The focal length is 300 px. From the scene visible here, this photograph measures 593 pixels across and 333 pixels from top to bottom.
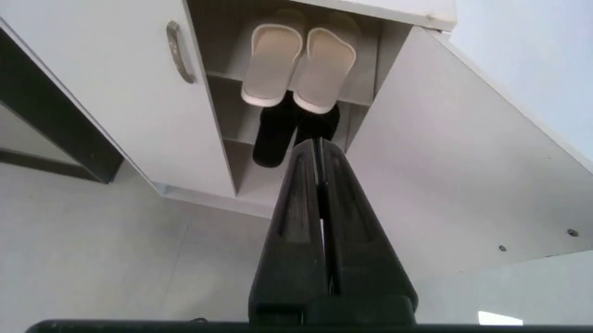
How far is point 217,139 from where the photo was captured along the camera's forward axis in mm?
634

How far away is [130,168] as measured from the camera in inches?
38.64

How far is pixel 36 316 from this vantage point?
774mm

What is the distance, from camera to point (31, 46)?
49.5 centimetres

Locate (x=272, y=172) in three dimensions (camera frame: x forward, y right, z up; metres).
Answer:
(0.857, -0.064, -0.019)

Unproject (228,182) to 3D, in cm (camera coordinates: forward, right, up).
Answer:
(79.9, -17.8, -4.5)

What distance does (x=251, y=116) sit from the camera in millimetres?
676

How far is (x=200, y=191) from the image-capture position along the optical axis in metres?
0.91

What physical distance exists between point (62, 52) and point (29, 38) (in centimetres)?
4.8

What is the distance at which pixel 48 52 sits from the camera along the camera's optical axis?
49.7 cm

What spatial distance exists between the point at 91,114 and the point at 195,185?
0.32 m

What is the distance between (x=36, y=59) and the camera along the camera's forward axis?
0.52 meters

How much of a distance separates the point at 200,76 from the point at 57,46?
9.45 inches

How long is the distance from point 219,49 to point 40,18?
0.25 m

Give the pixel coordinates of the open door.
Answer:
(464, 157)
